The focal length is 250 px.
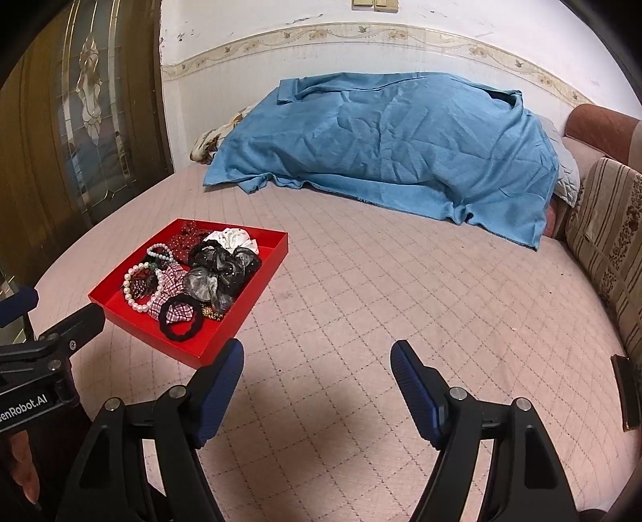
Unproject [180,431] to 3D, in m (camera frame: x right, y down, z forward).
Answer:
(-0.040, 0.045, 0.054)

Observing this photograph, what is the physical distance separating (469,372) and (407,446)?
0.376 ft

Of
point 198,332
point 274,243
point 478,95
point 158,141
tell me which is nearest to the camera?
point 198,332

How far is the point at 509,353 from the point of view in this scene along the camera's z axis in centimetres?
23.2

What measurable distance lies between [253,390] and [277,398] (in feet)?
0.081

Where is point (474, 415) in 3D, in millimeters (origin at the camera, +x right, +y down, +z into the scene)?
(51, 44, 58)

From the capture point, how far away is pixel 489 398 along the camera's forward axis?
0.191 meters

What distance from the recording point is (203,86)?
82.2cm

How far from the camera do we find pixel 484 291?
1.057 ft

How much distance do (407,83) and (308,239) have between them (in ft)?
1.955

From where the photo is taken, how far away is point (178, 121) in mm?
953

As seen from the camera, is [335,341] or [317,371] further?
[335,341]

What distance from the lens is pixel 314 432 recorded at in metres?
0.180

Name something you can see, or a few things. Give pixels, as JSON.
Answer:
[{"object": "striped cushion", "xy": [610, 241]}]

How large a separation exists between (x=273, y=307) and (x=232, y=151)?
1.894 ft

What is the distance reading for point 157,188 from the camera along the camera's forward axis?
2.207 feet

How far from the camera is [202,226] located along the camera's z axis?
0.401 metres

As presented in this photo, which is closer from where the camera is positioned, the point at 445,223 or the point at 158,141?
the point at 445,223
